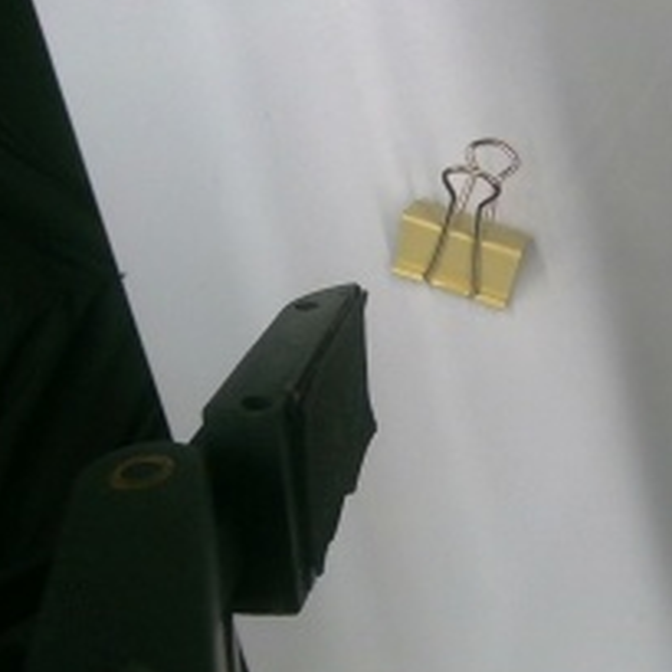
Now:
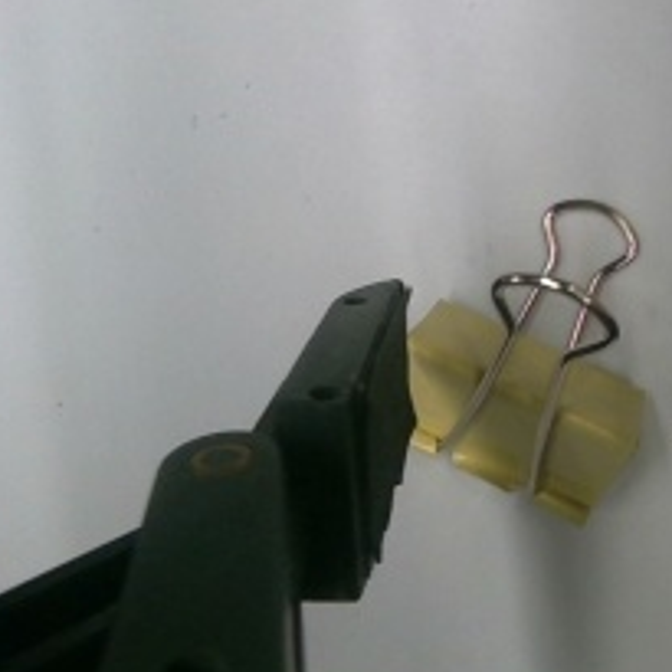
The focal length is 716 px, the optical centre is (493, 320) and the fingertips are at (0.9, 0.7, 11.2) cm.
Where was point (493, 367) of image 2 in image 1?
[446, 222]
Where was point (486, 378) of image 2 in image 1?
[443, 229]
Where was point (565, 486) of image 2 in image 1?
[489, 285]
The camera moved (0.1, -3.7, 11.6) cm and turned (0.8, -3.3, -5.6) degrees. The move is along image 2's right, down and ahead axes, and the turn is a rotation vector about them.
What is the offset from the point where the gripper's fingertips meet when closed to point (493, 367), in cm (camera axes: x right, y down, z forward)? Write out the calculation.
Same point in image 1: (446, 222)
Lens distortion: small
With the camera's turn undone = (446, 222) rotated by (-0.8, 3.3, 5.6) degrees = (497, 230)
Parallax in y = 230 - 367 = -137 px
Pixels from centre = 230 - 320 = -90 px
Depth = (focal length · move down - pixels from centre · move ahead) / parallax = (716 · (-3.7) - (-90) · 11.6) / (-137) = (-2649.2 - (-1044)) / (-137) = -1605.2 / (-137) = 11.7 cm
Right of the camera = (x - centre x) · depth / focal length = (493 - 493) · 11.7 / 716 = 0.0 cm
Down from the camera = (y - centre y) · depth / focal length = (367 - 320) · 11.7 / 716 = 0.8 cm
Offset = (right, down, depth) - fingertips = (0.0, 0.8, 11.7) - (0.9, 0.7, 11.2) = (-0.9, 0.1, 0.5) cm
Would the fingertips close on that exact spot? maybe
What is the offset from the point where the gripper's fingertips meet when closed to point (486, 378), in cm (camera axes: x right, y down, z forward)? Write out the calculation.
Same point in image 1: (443, 229)
Lens distortion: small
With the camera's turn undone = (443, 229) rotated by (-0.8, 3.3, 5.6) degrees = (493, 237)
Parallax in y = 237 - 378 = -141 px
Pixels from centre = 237 - 320 = -83 px
Depth = (focal length · move down - pixels from centre · move ahead) / parallax = (716 · (-3.7) - (-83) · 11.6) / (-141) = (-2649.2 - (-962.8)) / (-141) = -1686.4 / (-141) = 12.0 cm
Right of the camera = (x - centre x) · depth / focal length = (486 - 493) · 12.0 / 716 = -0.1 cm
Down from the camera = (y - centre y) · depth / focal length = (378 - 320) · 12.0 / 716 = 1.0 cm
Offset = (right, down, depth) - fingertips = (-0.1, 1.0, 12.0) - (0.9, 0.7, 11.2) = (-1.0, 0.3, 0.8) cm
Would the fingertips close on that exact spot? maybe
